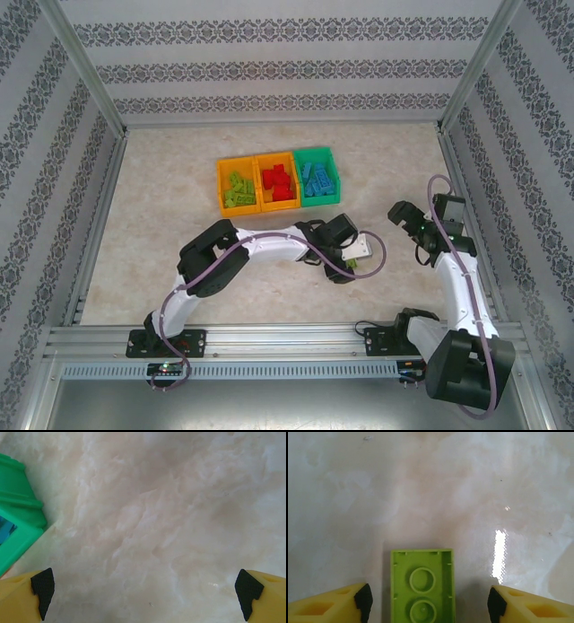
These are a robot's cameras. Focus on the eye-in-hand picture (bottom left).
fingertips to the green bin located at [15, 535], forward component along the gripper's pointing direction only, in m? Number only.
0.149
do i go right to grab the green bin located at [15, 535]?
Nope
